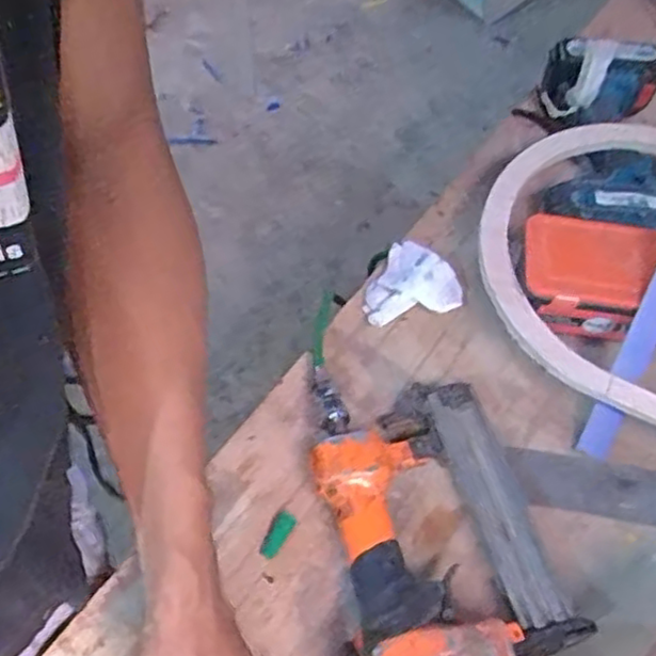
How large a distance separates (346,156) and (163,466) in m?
1.367

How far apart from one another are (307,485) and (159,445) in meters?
0.156

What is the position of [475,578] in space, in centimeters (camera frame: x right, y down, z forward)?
(10.3, 17.6, 50.2)

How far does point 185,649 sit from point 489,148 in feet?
1.651

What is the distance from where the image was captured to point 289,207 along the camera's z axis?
1.614 metres

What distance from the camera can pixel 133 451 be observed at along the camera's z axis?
41.1cm

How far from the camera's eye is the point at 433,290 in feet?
2.027

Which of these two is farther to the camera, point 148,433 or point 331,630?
point 331,630

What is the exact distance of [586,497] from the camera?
1.717 ft

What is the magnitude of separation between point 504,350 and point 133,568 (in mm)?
322

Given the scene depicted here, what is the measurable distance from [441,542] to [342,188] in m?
1.200

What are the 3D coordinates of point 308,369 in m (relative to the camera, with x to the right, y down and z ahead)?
(-0.015, 0.033, 0.581)

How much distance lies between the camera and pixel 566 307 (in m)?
0.571

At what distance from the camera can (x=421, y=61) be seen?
1831 mm

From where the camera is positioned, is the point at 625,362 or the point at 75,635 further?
the point at 625,362

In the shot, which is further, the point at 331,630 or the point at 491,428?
the point at 491,428

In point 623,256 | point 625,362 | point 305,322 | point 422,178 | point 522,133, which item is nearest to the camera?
point 623,256

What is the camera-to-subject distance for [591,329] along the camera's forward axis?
589mm

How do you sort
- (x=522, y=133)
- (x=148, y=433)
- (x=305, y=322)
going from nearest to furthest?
1. (x=148, y=433)
2. (x=522, y=133)
3. (x=305, y=322)

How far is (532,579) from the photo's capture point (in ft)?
1.574

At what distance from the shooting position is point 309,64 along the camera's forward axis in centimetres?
183.8

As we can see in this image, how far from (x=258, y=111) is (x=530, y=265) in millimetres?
1320

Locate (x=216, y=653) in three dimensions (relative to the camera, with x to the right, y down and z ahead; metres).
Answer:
(-0.063, 0.182, 0.404)
